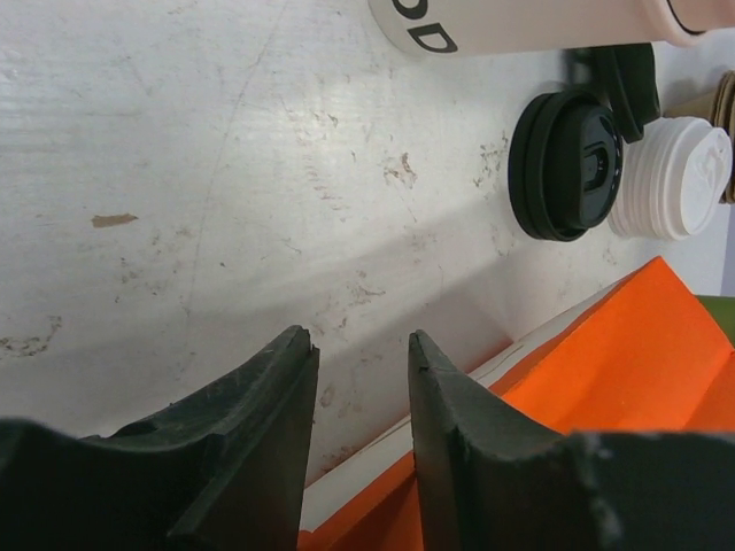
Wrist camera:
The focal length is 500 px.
Of the two, the point at (x=253, y=416) and the point at (x=605, y=279), which one is farther back?

The point at (x=605, y=279).

Depth to the point at (x=682, y=158), please. In mm, please.

332 millimetres.

What's the camera depth reading for the point at (x=83, y=222) in mm?

144 millimetres.

